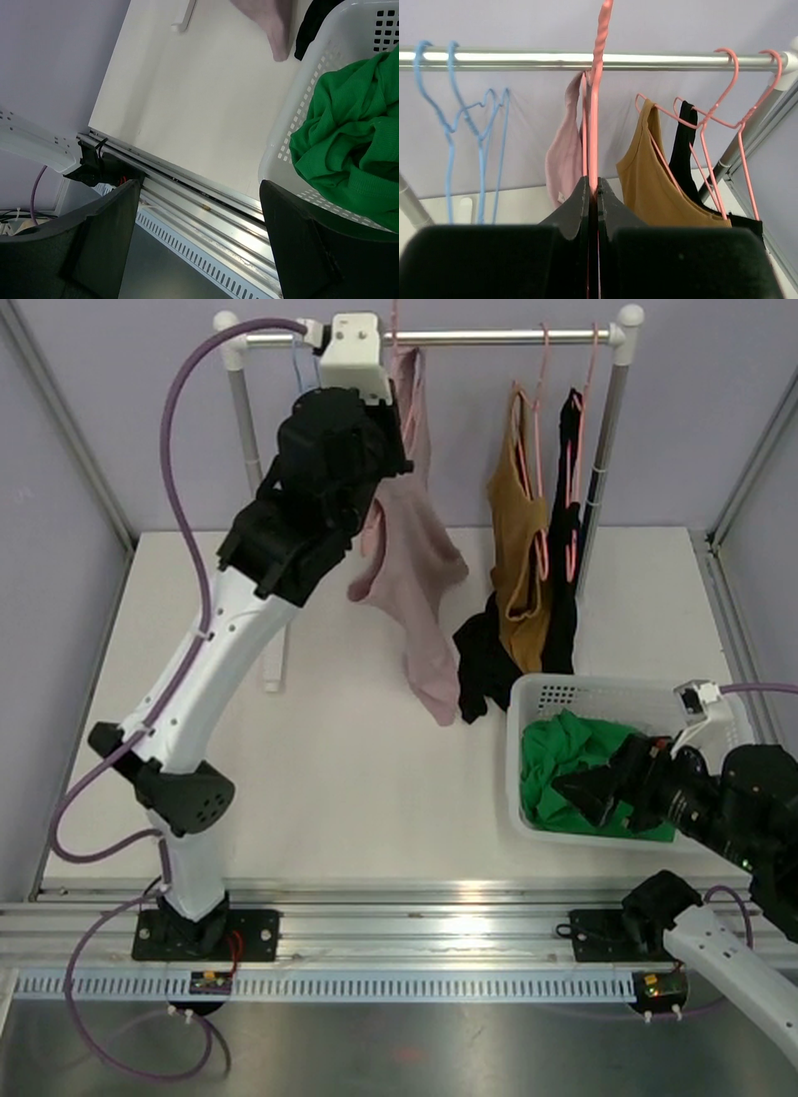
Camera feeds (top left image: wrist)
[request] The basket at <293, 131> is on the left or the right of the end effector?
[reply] To bring the tool in line with the basket at <293, 131>, nudge it right.
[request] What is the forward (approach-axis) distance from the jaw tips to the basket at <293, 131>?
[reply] The forward offset of the basket at <293, 131> from the gripper's fingertips along the gripper's pointing direction is 14.2 centimetres.
